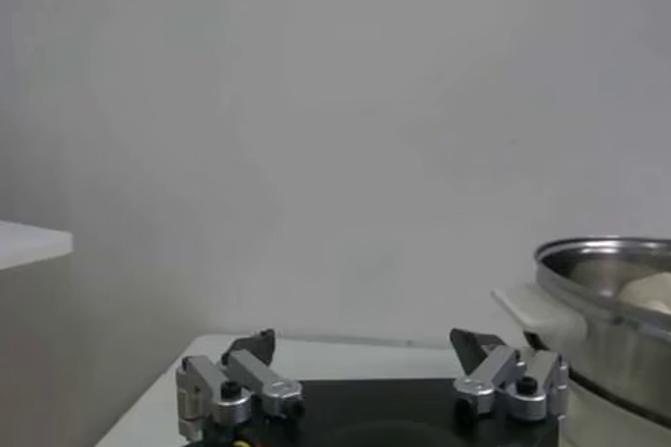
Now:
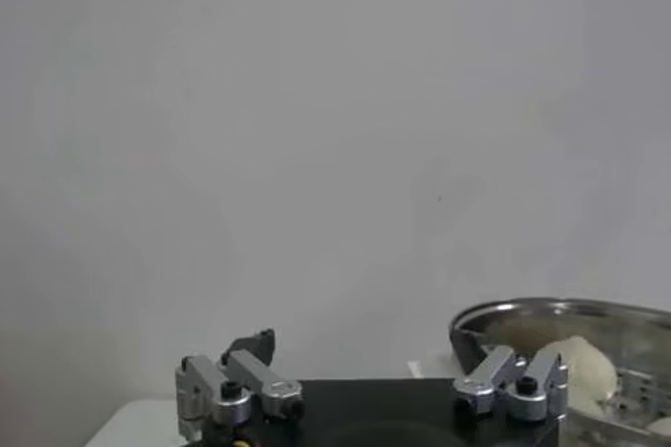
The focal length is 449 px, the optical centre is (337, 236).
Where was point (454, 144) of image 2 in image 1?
[532, 81]
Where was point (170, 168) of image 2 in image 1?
[240, 109]
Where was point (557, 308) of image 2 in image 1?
[647, 248]
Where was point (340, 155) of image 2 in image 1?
[412, 94]
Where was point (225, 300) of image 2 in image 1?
[292, 240]
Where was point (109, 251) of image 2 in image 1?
[181, 191]
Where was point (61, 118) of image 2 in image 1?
[136, 59]
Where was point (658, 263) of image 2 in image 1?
out of view
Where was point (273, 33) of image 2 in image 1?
out of view
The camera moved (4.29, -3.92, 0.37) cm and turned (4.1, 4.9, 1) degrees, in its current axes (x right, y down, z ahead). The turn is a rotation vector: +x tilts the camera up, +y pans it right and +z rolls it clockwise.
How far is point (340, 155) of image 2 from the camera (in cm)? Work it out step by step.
Match in image 1: (412, 94)
Lens distortion: small
Without the rotation = (412, 94) rotated by (-4.1, -4.9, -1) degrees = (370, 129)
Disparity in x = 370 - 340 = 30 px
Pixels from centre = 370 - 337 = 33 px
Depth = (focal length · move right - pixels from centre · move ahead) / disparity = (449 · 4.29 - 33 · 0.37) / 30 = (1926.21 - 12.21) / 30 = 1914 / 30 = 63.8 cm
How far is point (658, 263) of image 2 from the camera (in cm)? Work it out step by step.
Match in image 1: out of view, so can't triangulate
Estimated depth ≈ 65.6 cm
